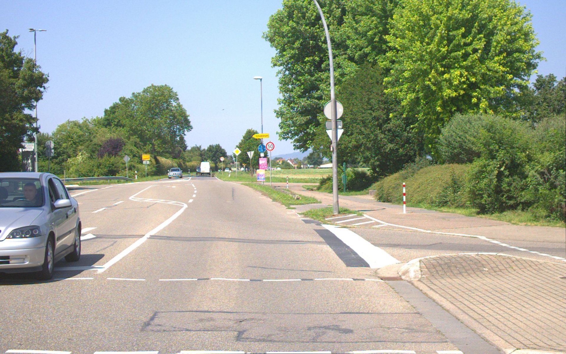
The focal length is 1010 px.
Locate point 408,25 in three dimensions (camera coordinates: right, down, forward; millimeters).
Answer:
(6857, -7872, 54222)

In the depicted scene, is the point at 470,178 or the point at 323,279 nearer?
the point at 323,279

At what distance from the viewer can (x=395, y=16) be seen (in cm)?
6105

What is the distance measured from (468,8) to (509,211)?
26.3 m

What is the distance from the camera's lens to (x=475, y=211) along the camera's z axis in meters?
30.2

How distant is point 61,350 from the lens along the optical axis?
8.18m

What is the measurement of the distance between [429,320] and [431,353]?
6.06ft

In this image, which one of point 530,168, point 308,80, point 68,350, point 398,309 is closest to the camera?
point 68,350

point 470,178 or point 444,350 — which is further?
point 470,178

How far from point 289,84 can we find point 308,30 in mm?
4482

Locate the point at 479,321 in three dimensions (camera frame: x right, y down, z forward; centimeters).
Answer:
(194, 144, 988)

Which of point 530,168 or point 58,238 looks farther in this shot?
point 530,168

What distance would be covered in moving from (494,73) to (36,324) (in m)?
46.4

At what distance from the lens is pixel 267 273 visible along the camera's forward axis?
14.0 m

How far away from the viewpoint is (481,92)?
52995mm

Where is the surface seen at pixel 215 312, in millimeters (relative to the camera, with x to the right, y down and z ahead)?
(-666, 1407, 10288)

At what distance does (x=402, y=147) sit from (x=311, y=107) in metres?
12.6

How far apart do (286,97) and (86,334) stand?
204 ft

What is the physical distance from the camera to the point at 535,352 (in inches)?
319

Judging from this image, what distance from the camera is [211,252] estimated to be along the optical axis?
17443mm

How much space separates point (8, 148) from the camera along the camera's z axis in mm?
70740

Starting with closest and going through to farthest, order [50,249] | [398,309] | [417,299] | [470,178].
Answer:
1. [398,309]
2. [417,299]
3. [50,249]
4. [470,178]

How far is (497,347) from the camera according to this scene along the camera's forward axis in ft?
27.9
